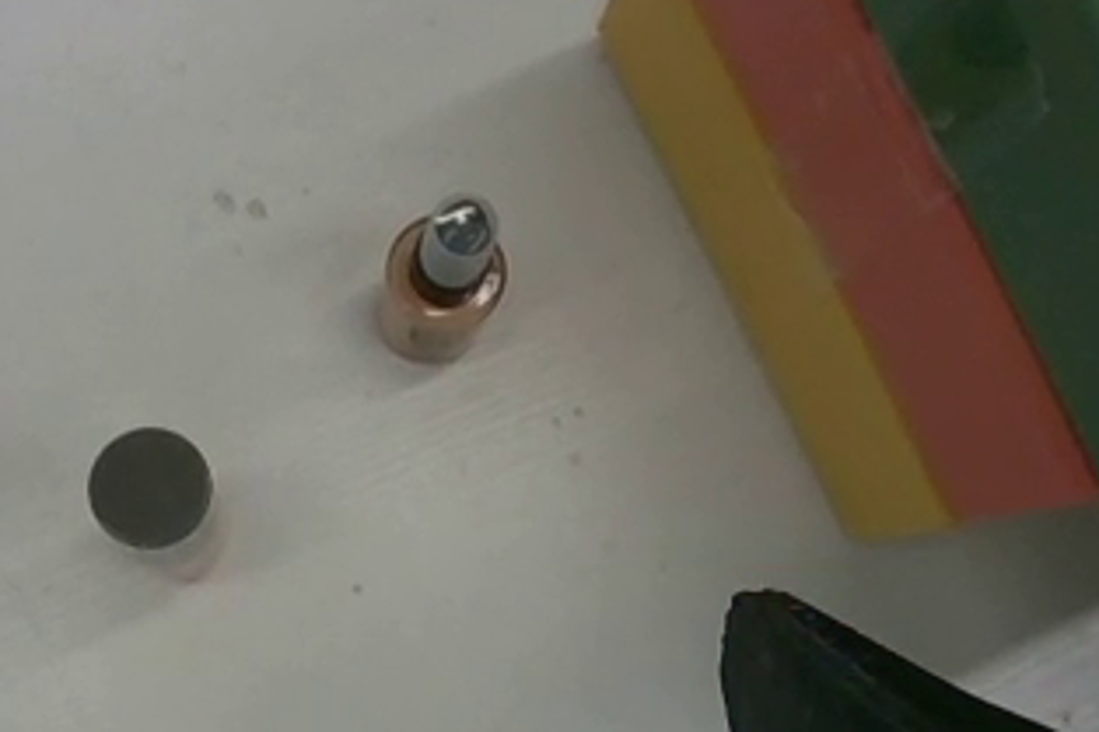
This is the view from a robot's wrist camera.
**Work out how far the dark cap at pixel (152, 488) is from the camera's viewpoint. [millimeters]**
333

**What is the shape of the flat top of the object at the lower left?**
The flat top of the object is circular.

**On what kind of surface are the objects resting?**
A pale, slightly marked flat surface

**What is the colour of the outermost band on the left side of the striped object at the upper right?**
The outermost band is yellow.

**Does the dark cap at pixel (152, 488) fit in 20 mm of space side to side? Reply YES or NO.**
NO

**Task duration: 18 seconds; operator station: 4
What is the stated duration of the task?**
The stated duration of the task is 18 seconds.

